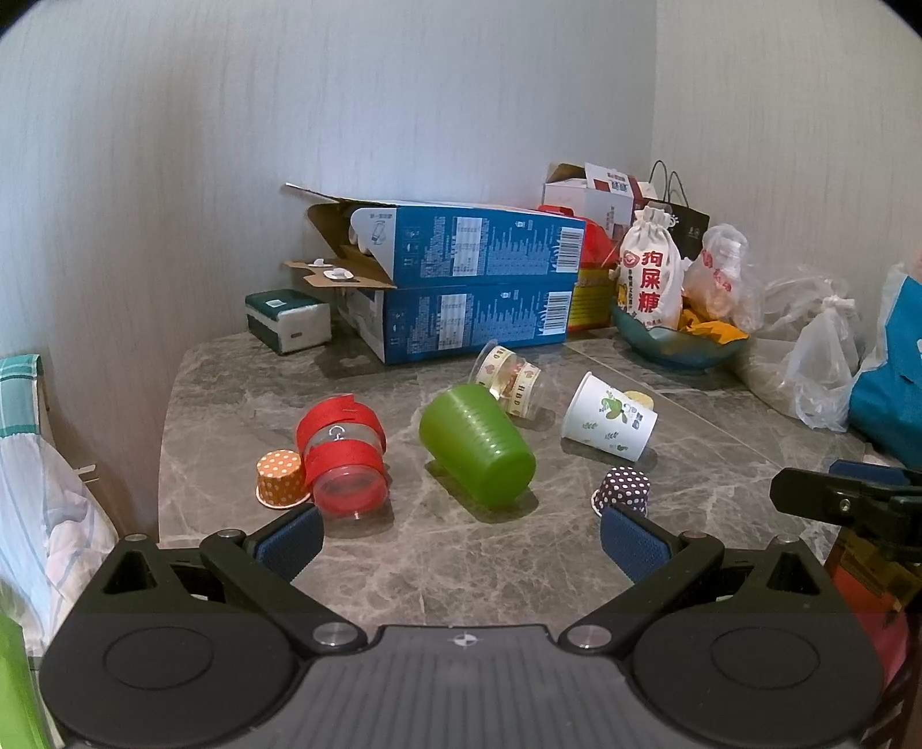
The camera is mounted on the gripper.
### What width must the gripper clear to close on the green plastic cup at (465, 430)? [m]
About 0.061 metres

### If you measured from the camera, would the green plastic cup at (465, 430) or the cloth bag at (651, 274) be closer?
The green plastic cup

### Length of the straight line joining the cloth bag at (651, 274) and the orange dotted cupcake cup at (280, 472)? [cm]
About 54.1 centimetres

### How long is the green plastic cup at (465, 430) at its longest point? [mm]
About 99 millimetres

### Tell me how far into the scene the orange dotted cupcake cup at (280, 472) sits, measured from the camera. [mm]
About 302 millimetres

